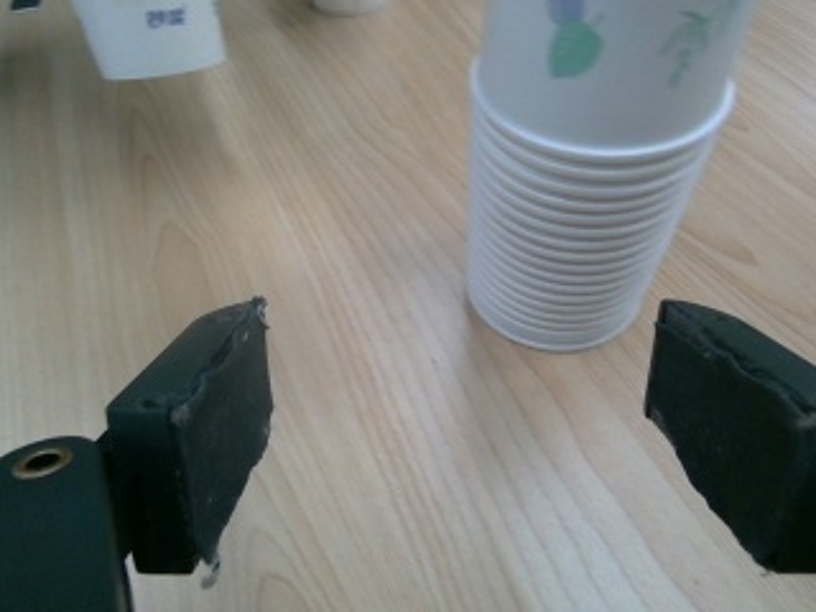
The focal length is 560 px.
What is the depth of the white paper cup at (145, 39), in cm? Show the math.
Physical size: about 5.4 cm
Opposite edges: (87, 39), (223, 39)
Apparent size = 223 - 87 = 136 px
Distance = focal length * physical size / apparent size = 560 * 5.4 / 136 = 22.2 cm
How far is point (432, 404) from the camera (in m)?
0.20
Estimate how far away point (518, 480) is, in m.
0.19
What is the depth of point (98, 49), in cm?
22.7
